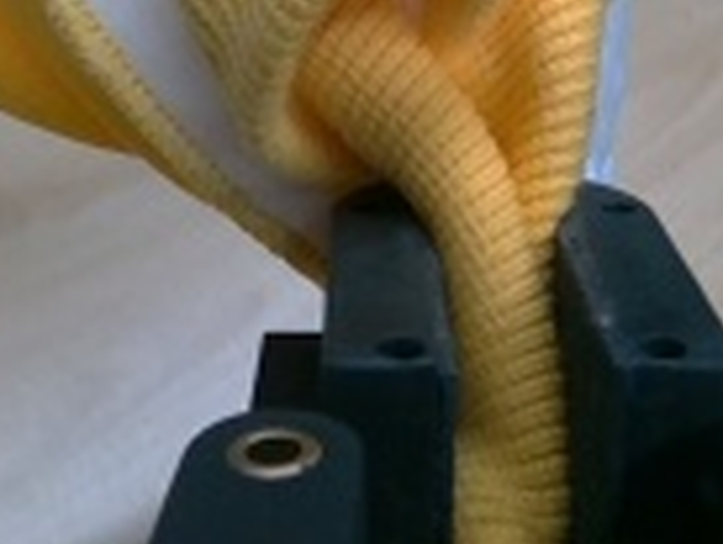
Checking: how far is pixel <667, 351> from my camera right now? Answer in cm. A rough figure will do. Digits only.

8

How far away does pixel <435, 266> sit from the point where this was shot? Answer in cm. A rough figure will do. Digits only.

9

How far apart are pixel <667, 351> and pixel <55, 414> in real space, point to point? Answer in cm. A rough figure will do. Digits only.

23

So which is further, pixel <667, 87> or pixel <55, 414>?

pixel <667, 87>

